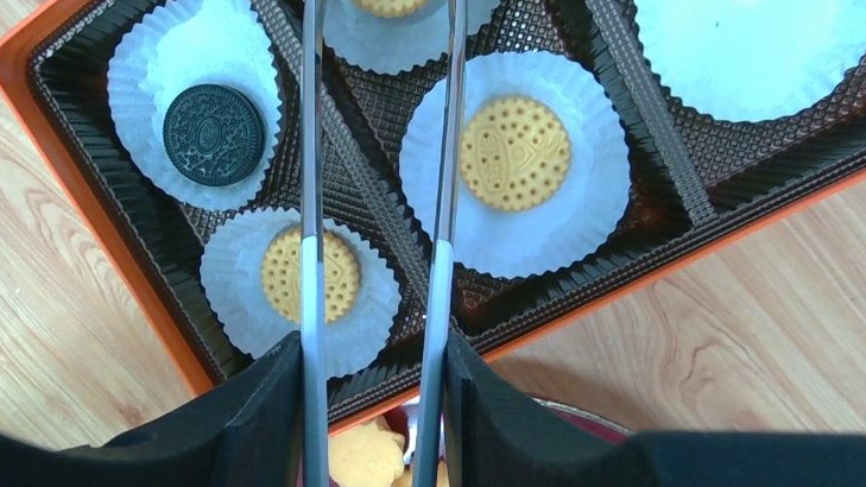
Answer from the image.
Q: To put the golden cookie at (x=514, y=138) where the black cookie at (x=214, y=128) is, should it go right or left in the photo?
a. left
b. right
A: a
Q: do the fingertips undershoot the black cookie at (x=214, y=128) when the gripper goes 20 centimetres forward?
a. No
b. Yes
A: a
